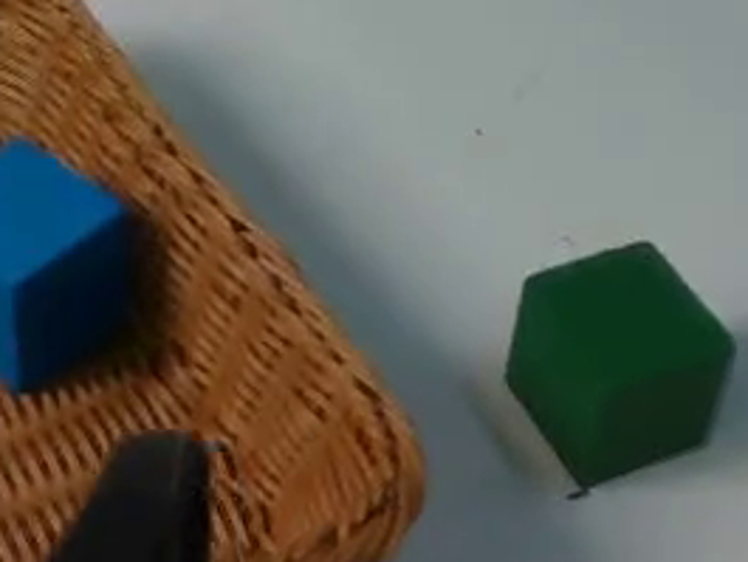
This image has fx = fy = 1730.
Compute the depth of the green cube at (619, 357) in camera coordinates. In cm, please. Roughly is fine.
The estimated depth of the green cube at (619, 357) from the camera is 53 cm.
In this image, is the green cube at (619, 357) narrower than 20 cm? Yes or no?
Yes
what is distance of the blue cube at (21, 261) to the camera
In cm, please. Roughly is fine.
The blue cube at (21, 261) appears at a camera distance of 53 cm.
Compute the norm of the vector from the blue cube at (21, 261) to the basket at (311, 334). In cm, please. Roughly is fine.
The vector from the blue cube at (21, 261) to the basket at (311, 334) has a length of 9 cm.
